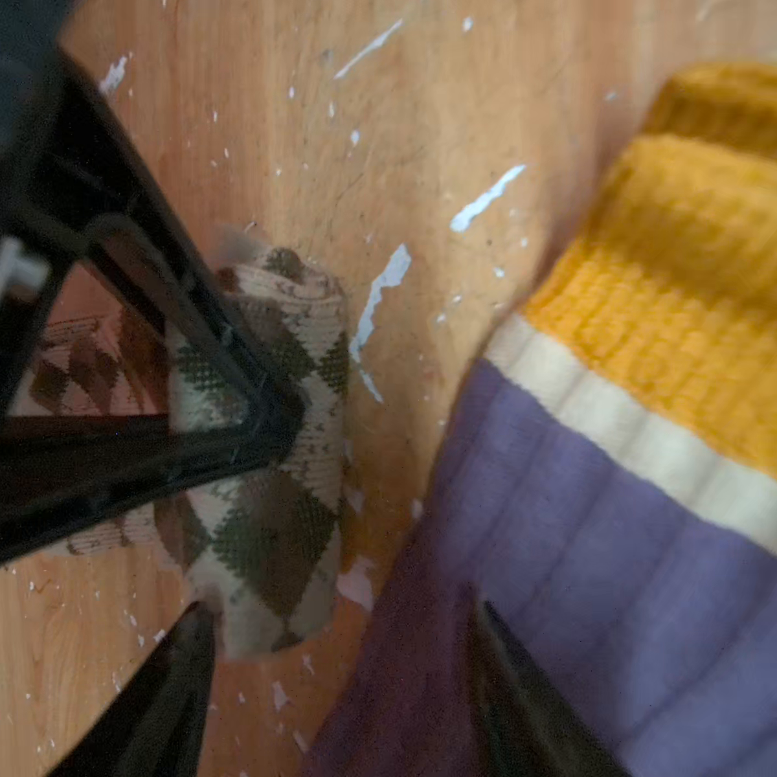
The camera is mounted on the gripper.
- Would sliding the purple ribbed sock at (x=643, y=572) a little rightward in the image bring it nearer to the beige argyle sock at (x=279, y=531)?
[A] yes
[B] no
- [B] no
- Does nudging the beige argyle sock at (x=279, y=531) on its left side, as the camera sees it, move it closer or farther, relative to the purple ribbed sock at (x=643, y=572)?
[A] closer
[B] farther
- [A] closer
